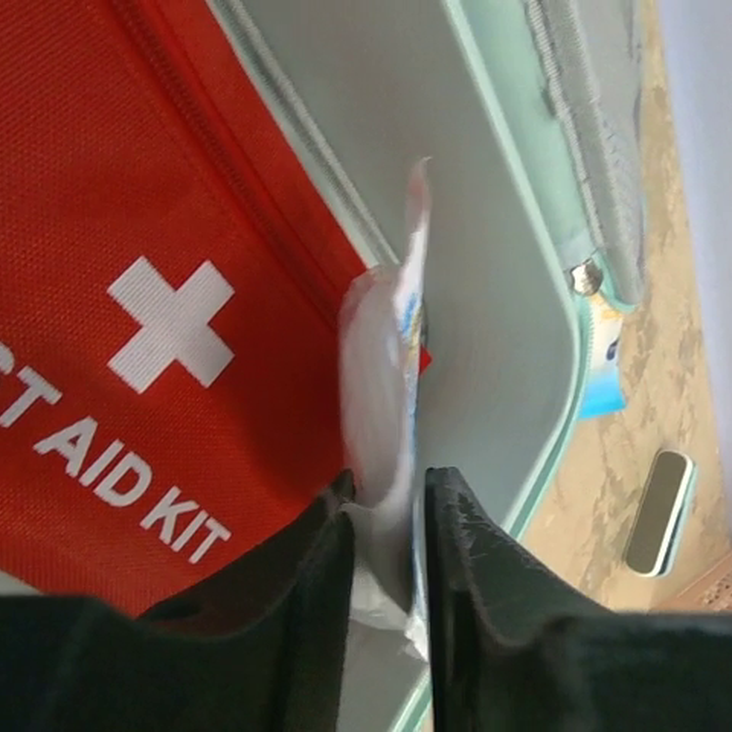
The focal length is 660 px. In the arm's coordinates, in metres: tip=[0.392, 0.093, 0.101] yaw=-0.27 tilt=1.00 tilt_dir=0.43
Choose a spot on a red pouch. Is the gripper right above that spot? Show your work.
Red pouch: at (73, 266)
Where the gripper would land: (243, 424)
Error right in the picture: about -0.039 m
Error up in the picture: about 0.048 m
Picture right, in the arm's axes = (cos(yaw), sin(yaw)) = (cos(-0.27), sin(-0.27)) = (0.964, -0.267)
Picture up, in the arm's axes = (-sin(yaw), cos(yaw)) = (0.267, 0.964)
Move = error right * picture right + error up * picture up = -0.039 * (0.964, -0.267) + 0.048 * (0.267, 0.964) = (-0.025, 0.057) m
New position = tip + move = (0.392, 0.093) + (-0.025, 0.057) = (0.367, 0.150) m
Length of the move = sqrt((-0.025)^2 + 0.057^2) = 0.062 m
Lined up (within 0.02 m)? 0.062 >= 0.02, so no
